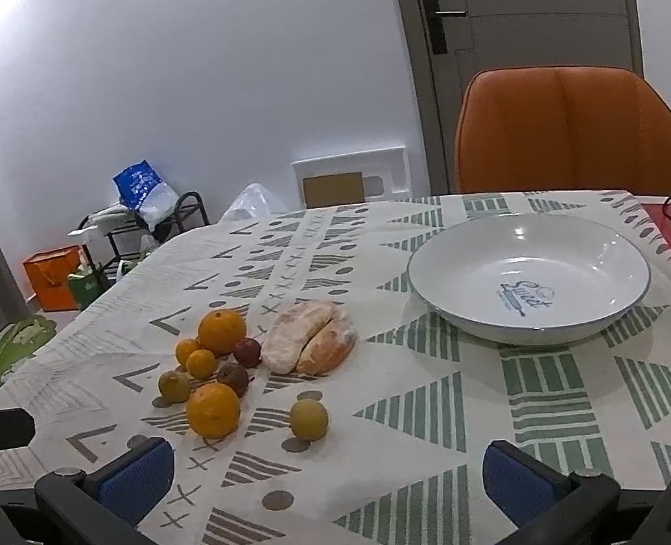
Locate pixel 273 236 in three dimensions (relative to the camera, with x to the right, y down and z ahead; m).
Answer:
(-0.083, -0.049, 0.645)

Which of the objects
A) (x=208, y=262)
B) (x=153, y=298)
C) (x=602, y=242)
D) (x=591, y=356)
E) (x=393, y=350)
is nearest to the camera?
(x=591, y=356)

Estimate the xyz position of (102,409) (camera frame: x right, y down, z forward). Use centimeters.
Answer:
(-19.8, 11.2, 36.4)

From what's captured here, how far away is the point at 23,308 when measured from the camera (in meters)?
2.481

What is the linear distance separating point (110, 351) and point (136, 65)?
6.034 ft

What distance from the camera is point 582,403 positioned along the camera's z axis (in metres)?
0.274

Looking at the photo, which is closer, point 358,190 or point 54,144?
point 358,190

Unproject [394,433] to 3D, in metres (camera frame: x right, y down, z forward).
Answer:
(0.037, 0.099, 0.285)

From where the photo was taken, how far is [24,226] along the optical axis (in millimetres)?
2411

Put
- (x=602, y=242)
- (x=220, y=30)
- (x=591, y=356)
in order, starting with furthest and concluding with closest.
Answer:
(x=220, y=30), (x=602, y=242), (x=591, y=356)

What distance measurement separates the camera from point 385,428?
0.960 feet

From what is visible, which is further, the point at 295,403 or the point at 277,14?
the point at 277,14

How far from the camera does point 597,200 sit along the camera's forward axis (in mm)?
552

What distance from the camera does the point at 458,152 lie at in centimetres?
78.3

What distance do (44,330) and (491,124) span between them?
2.432 metres

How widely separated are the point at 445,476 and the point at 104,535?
0.224m

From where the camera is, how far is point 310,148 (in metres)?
1.895

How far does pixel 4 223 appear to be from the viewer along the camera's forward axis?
7.809 ft

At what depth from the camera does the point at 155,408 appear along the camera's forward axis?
35.5 centimetres

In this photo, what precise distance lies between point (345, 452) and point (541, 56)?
5.571ft

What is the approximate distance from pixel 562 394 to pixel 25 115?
2.677m

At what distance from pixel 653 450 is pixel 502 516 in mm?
103

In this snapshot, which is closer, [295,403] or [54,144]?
[295,403]
